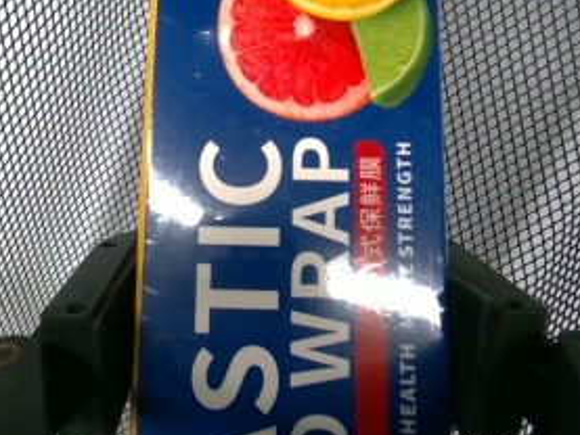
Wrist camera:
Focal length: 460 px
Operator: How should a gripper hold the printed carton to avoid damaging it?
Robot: Gently by its sides, without crushing it.
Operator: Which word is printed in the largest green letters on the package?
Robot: None; the largest letters are white.
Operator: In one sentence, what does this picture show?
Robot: A shiny blue box of wrap printed with citrus fruit sits between black gripper fingers, in front of a mesh with dark holes.
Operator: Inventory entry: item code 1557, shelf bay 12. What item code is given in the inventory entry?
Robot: 1557
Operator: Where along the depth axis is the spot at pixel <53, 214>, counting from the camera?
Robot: 19.9 cm.
